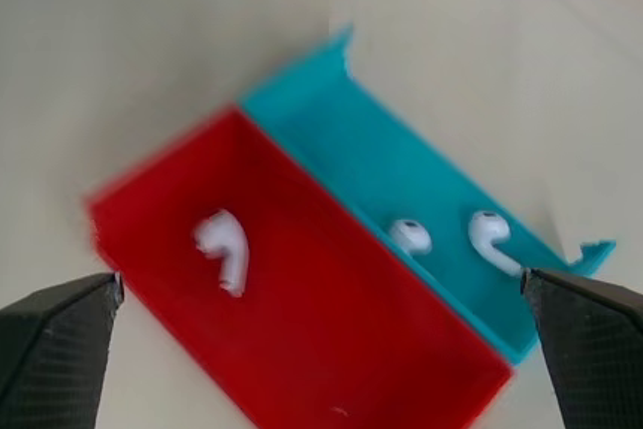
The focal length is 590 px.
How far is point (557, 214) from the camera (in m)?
0.316
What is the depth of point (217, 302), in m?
0.260
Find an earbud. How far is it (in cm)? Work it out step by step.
Location: (489, 229)
Opposite edges: (482, 211), (502, 271)
Size in the image = √((502 - 482)² + (271 - 211)²) = 63 px
Physical size ≈ 3.2 cm
Depth = focal length × physical size / size in the image = 590 × 3.2 / 63 = 30.0 cm
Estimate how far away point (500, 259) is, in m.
0.286
